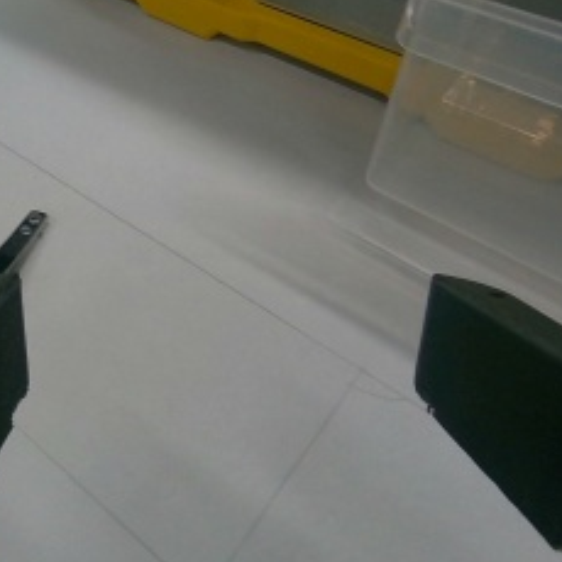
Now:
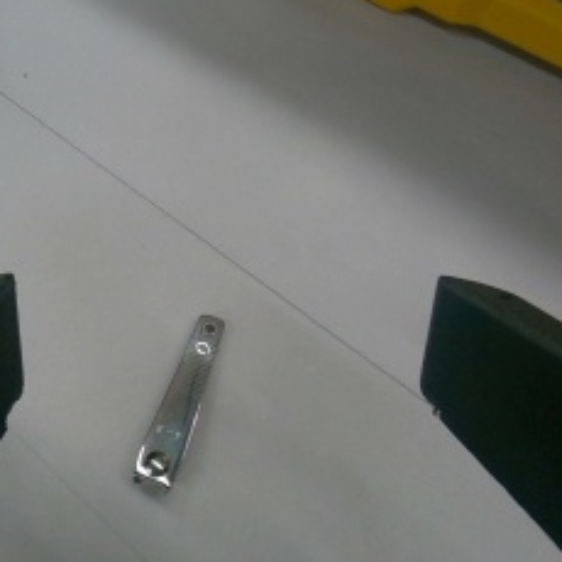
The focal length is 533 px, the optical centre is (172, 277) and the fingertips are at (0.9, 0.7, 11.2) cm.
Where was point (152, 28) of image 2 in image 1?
[35, 50]
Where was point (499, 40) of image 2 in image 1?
[273, 50]
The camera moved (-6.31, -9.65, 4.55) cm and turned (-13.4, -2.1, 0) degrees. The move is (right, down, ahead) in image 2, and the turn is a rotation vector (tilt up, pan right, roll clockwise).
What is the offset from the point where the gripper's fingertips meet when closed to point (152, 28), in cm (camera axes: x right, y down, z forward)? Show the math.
Match in image 1: (35, 50)
Lens distortion: small
With the camera's turn undone = (35, 50) rotated by (13.4, 2.1, 0) degrees = (38, -114)
Parallax in y = -114 - 28 = -142 px
Pixels from centre = -114 - 277 = -391 px
Depth = (focal length × move down - pixels from centre × move ahead) / parallax = (533 × (-9.65) - (-391) × 4.55) / (-142) = (-5143.45 - (-1779.05)) / (-142) = -3364.4 / (-142) = 23.7 cm
Right of the camera = (x - centre x) × depth / focal length = (152 - 172) × 23.7 / 533 = -0.9 cm
Down from the camera = (y - centre y) × depth / focal length = (28 - 277) × 23.7 / 533 = -11.1 cm
Offset = (right, down, depth) - fingertips = (-0.9, -11.1, 23.7) - (0.9, 0.7, 11.2) = (-1.8, -11.8, 12.5) cm
Between the fingers? no
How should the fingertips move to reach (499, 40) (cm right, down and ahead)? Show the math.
Match in image 1: (273, 50)
Lens distortion: small
With the camera's turn undone = (273, 50) rotated by (13.4, 2.1, 0) degrees = (310, -120)
Parallax in x = 310 - 499 = -189 px
Pixels from centre = 310 - 172 = 138 px
Depth = (focal length × move right - pixels from centre × move ahead) / parallax = (533 × (-6.31) - 138 × 4.55) / (-189) = (-3363.23 - 627.9) / (-189) = -3991.13 / (-189) = 21.1 cm
Right of the camera ≈ 13.1 cm
Down from the camera ≈ -9.5 cm
Offset = (right, down, depth) - fingertips = (13.1, -9.5, 21.1) - (0.9, 0.7, 11.2) = (12.2, -10.2, 9.9) cm
Between the fingers? no
